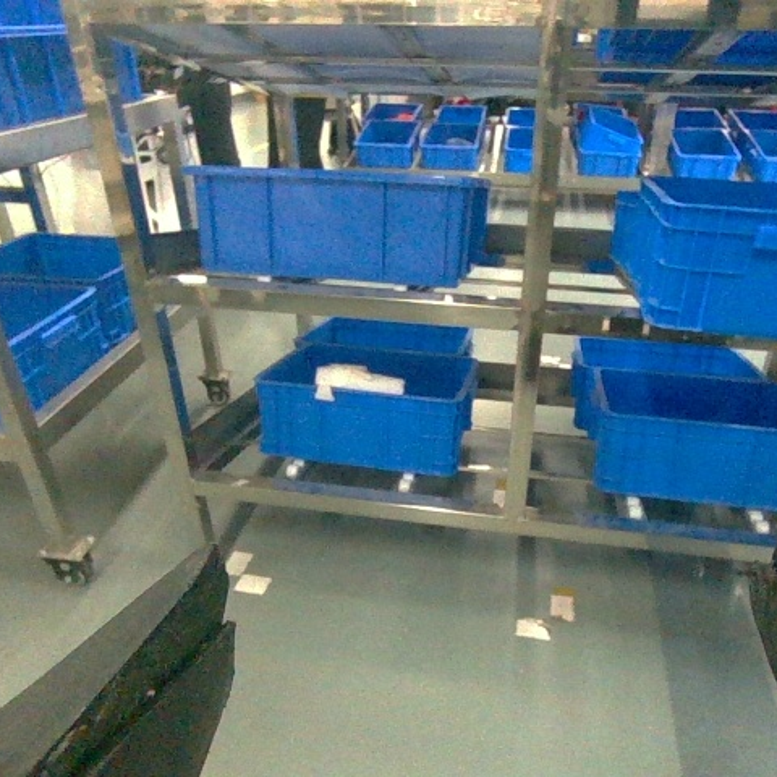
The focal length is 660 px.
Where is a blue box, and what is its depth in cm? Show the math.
Position in the image: (411, 433)
Opposite edges: (259, 399), (467, 417)
Size in the image = √((467 - 259)² + (417 - 399)²) = 209 px
True size ≈ 41.6 cm
Distance from the camera = focal length · true size / size in the image = 660 · 41.6 / 209 = 131.4 cm
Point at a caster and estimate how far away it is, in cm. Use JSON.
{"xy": [76, 573], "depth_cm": 137.8}
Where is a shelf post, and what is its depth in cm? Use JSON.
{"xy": [551, 101], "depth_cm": 83.7}
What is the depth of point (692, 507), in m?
1.317
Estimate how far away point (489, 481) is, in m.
1.393
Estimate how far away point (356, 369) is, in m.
1.281
